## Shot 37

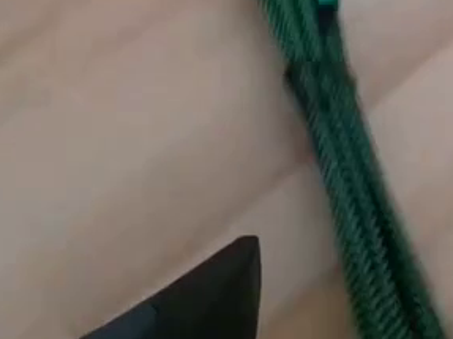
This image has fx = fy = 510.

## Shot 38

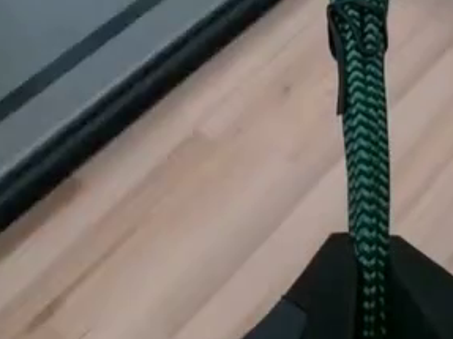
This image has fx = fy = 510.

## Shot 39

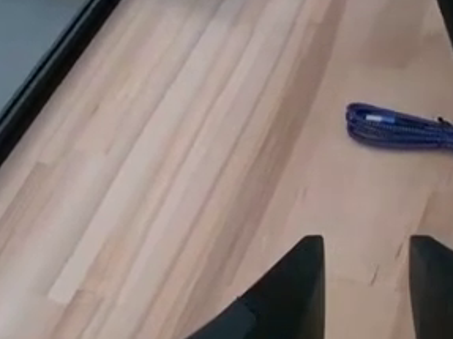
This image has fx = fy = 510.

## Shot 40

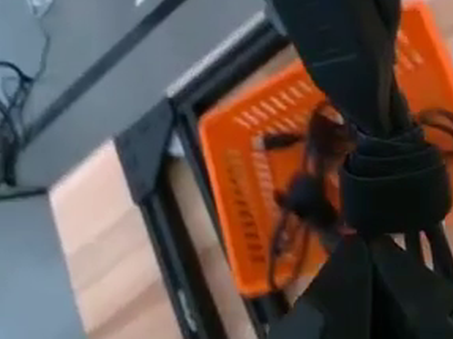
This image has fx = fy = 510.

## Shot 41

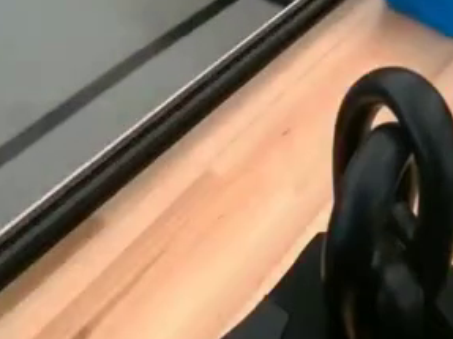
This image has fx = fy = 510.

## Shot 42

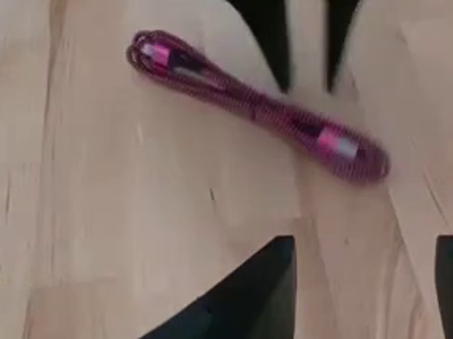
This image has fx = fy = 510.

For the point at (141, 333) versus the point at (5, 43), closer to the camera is the point at (141, 333).
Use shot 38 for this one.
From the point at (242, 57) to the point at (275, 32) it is 3 centimeters.
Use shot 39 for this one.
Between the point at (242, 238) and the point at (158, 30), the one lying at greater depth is the point at (158, 30).
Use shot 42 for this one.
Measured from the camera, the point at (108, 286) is 26 centimeters away.
